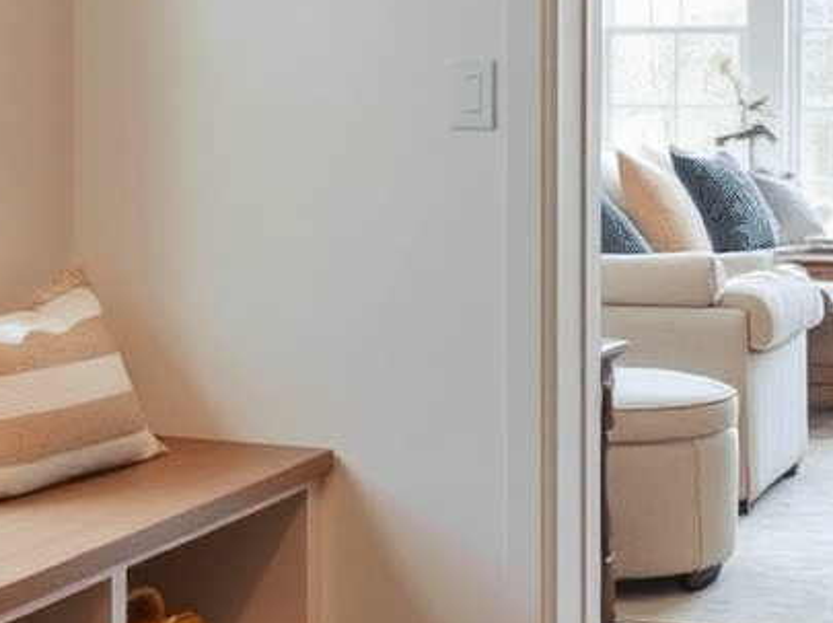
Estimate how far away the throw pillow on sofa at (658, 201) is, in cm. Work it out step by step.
Endpoints: (620, 150), (688, 250)
Real span ~ 33.8 cm
Span in pixels = sqrt((688 - 620)**2 + (250 - 150)**2) = 121 px
Focal length ~ 2270 px
Distance from the camera = focal length * real span / span in pixels = 2270 * 33.8 / 121 = 634.1 cm
